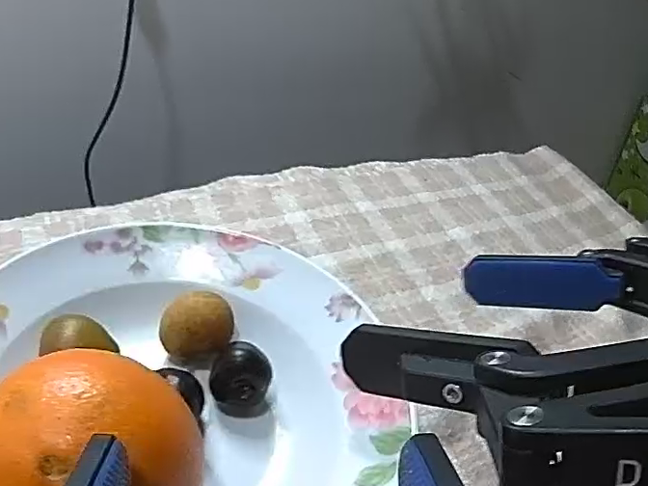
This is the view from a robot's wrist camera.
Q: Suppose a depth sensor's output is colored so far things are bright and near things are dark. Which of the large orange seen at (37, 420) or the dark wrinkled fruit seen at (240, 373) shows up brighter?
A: the dark wrinkled fruit
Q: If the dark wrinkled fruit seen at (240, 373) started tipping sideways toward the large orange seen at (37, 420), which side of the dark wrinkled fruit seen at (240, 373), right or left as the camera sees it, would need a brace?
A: left
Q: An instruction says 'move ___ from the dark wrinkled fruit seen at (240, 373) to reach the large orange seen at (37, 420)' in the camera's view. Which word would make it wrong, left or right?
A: right
